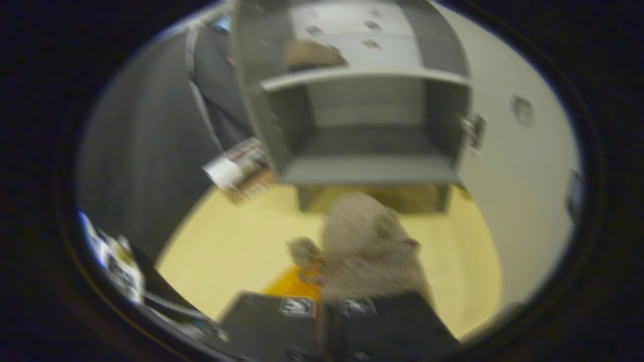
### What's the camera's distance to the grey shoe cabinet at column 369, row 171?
Estimated at 30.2 cm.

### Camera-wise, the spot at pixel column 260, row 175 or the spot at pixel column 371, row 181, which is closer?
Pretty sure it's the spot at pixel column 371, row 181.

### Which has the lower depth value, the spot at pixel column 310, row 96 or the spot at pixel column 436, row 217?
The spot at pixel column 436, row 217.

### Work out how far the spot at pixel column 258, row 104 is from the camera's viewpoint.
Its depth is about 23.9 cm.

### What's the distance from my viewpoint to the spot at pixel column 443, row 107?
Its depth is about 28.5 cm.

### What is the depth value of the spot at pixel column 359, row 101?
The depth is 45.4 cm.

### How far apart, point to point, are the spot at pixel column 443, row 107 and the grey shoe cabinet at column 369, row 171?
Roughly 25.7 cm.

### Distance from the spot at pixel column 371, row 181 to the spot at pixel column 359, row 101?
It comes to 32.4 cm.

